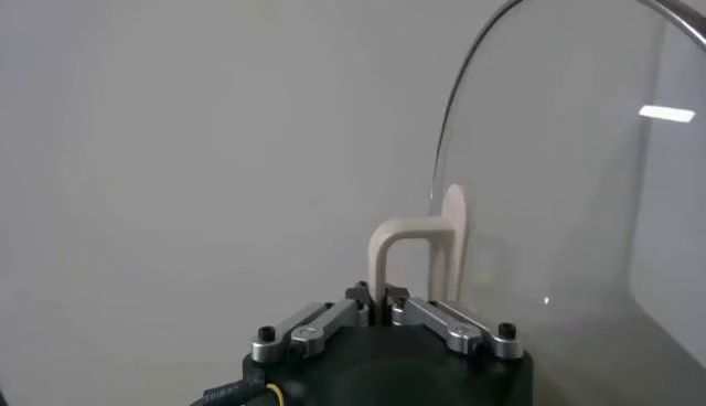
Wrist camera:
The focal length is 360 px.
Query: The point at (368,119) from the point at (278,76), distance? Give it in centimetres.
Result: 15.7 cm
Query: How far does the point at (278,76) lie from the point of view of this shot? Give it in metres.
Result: 0.565 m
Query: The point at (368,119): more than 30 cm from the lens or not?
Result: Yes
